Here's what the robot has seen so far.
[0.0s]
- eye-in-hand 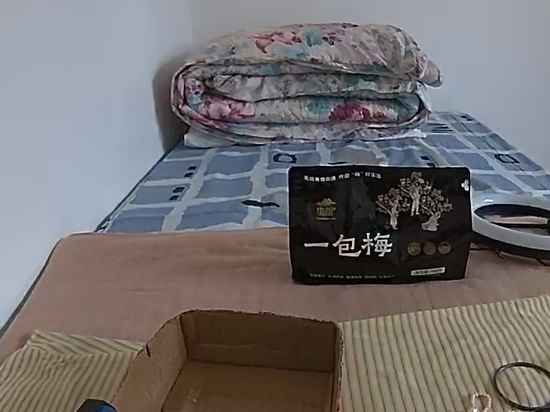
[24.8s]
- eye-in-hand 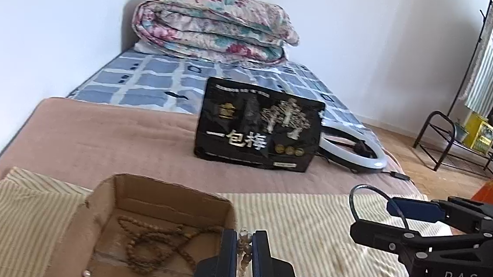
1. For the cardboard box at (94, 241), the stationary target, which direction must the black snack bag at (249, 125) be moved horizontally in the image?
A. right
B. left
B
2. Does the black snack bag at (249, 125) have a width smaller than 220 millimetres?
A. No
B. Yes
B
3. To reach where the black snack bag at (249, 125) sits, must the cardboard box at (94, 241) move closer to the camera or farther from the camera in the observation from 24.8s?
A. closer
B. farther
B
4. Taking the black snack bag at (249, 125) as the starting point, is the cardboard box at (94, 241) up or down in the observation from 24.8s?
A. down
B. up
A
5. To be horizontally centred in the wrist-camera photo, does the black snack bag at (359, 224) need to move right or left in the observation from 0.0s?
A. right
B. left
B
